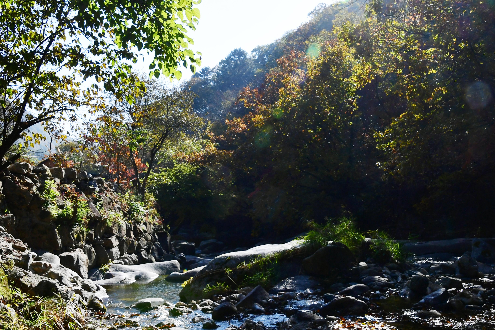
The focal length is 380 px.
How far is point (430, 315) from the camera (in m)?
5.61
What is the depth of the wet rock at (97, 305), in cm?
683.6
